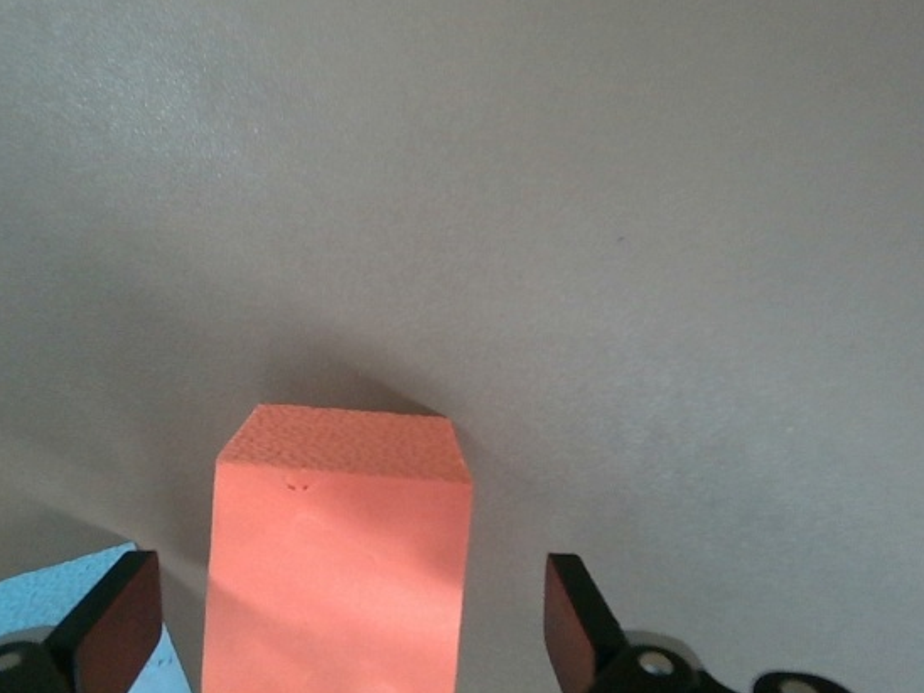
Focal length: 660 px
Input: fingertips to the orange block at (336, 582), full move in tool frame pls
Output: It's 0.3 centimetres left, 0.9 centimetres up and 1.4 centimetres back.
